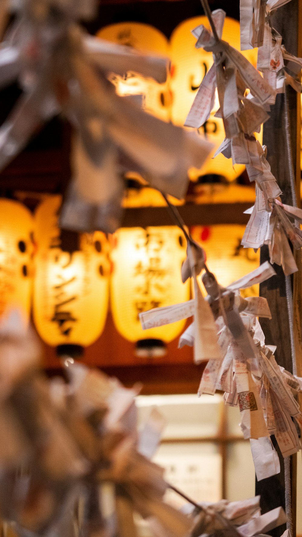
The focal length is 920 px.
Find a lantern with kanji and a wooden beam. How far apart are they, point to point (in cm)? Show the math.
Lantern with kanji: at (191, 82), depth ≈ 269.8 cm
Wooden beam: at (187, 215), depth ≈ 270.4 cm
Difference across the image ≈ 38.8 cm
Depth difference = 270.4 - 269.8 = 0.6 cm
Total distance = √(difference across the image² + depth difference²) = √(38.8² + 0.6²) = 38.8 cm
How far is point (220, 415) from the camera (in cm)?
303.9
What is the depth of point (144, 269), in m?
2.706
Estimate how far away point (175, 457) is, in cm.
302.7
